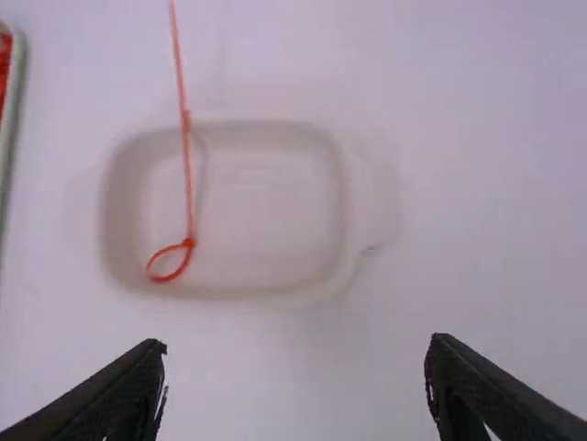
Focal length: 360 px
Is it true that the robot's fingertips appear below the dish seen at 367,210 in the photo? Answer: Yes.
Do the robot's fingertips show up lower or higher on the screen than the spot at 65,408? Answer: In the image, the robot's fingertips appear higher than the spot at 65,408.
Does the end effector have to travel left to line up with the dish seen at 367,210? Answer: No.
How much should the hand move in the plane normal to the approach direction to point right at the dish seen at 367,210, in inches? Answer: 2 inches right / 1 inch down.
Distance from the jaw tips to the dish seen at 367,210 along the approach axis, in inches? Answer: ~6 inches.
